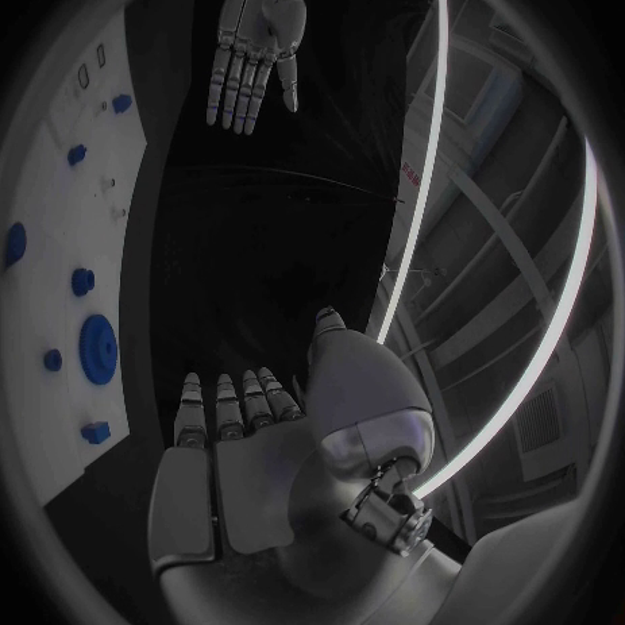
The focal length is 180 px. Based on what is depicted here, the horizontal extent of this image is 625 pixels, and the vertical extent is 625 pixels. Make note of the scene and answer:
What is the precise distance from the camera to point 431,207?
1.836 metres

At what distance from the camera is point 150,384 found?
0.228 metres

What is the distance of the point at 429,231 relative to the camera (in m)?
2.130

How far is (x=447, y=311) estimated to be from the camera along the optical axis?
2.074 meters

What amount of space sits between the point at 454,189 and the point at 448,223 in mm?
363

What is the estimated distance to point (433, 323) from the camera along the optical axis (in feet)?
7.437

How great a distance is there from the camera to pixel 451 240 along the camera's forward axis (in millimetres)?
1883

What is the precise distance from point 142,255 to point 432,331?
9.508 ft

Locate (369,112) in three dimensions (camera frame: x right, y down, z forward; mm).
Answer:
(290, -790, 672)

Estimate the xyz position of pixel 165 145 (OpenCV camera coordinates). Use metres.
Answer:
(-0.317, -0.294, 0.251)

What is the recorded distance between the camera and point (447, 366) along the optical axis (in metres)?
2.043

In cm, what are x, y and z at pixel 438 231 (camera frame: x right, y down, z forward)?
(167.8, -85.6, 201.8)

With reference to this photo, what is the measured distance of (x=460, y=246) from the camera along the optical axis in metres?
1.789

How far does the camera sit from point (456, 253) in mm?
1857
